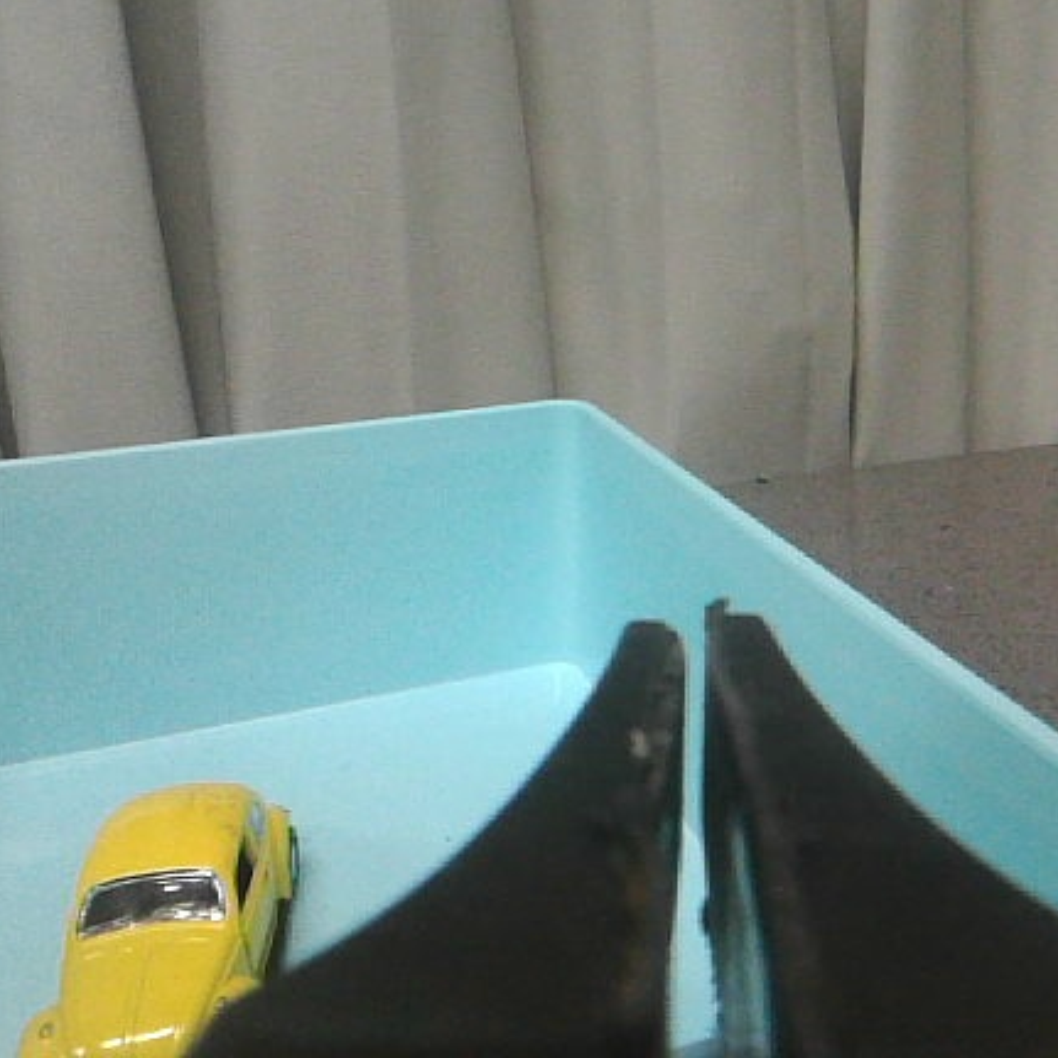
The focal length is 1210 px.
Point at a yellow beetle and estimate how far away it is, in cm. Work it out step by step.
Position in the image: (190, 867)
Edge pixels: (76, 901), (263, 968)
Size in the image = sqrt((263 - 76)^2 + (968 - 901)^2) = 199 px
Actual size: about 4.3 cm
Depth = focal length * actual size / size in the image = 1210 * 4.3 / 199 = 26.1 cm
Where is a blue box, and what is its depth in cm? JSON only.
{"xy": [349, 617], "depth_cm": 40.9}
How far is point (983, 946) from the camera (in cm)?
6.0
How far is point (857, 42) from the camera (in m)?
0.646
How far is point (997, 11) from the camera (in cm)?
68.1
